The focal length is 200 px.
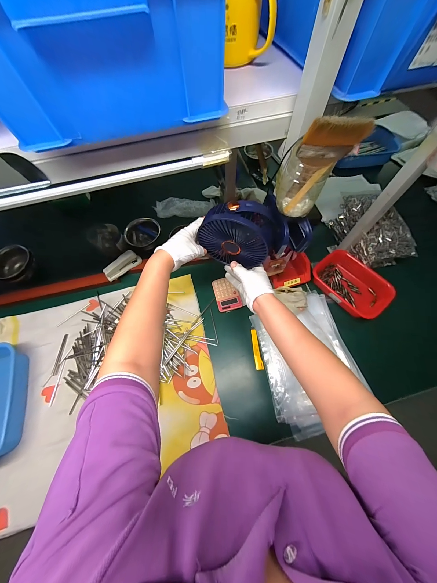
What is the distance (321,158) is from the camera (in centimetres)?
27.1

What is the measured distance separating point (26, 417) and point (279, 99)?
88.5 cm

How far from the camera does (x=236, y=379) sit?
570mm

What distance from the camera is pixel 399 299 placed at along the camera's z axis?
1094mm

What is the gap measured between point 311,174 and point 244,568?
42.2 cm

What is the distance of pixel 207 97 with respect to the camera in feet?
0.78

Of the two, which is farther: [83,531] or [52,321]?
[52,321]

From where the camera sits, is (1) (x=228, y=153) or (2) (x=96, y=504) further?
(1) (x=228, y=153)

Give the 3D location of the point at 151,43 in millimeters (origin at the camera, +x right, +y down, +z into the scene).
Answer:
(-62, -228, 189)

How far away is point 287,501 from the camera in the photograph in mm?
215

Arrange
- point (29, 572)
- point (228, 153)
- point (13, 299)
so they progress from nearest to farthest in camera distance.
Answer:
point (29, 572)
point (228, 153)
point (13, 299)

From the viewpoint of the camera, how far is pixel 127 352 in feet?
0.94

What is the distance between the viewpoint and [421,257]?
1008mm

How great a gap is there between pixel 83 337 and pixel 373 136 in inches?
57.98

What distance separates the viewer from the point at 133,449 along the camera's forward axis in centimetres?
19.4

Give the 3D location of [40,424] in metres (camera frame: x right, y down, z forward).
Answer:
(-0.469, 0.352, 0.542)

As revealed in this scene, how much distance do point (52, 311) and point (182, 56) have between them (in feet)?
2.54

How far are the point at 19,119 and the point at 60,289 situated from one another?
2.373ft

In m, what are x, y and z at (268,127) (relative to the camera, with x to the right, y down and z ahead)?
(0.076, -0.248, 0.310)

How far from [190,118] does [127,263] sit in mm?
531

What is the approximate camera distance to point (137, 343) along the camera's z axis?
29.4cm

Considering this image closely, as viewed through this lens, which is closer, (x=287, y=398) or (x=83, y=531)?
(x=83, y=531)

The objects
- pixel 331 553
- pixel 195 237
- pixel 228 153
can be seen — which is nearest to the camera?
pixel 331 553
